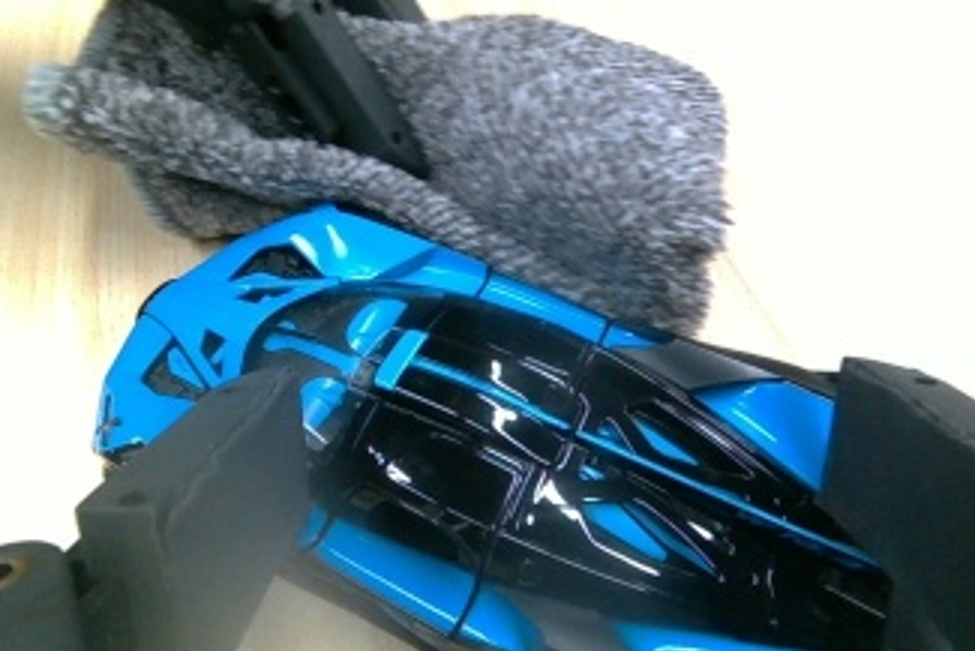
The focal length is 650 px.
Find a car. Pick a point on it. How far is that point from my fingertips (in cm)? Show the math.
Where the fingertips would meet: pixel (560, 397), depth ~ 11.2 cm
Car: pixel (565, 520), depth ~ 8.3 cm
Forward = object depth - fingertip depth = 8.3 - 11.2 = -2.9 cm
Right of the fingertips ~ -0.2 cm
Down from the fingertips ~ 1.4 cm
Straight-line distance = sqrt(forward**2 + right**2 + down**2) = sqrt((-2.9)**2 + (-0.2)**2 + 1.4**2) = 3.2 cm
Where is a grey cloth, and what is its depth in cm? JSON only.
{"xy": [568, 127], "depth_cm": 11.6}
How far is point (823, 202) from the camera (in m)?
0.170
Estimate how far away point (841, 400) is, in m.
0.083
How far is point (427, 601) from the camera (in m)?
0.080
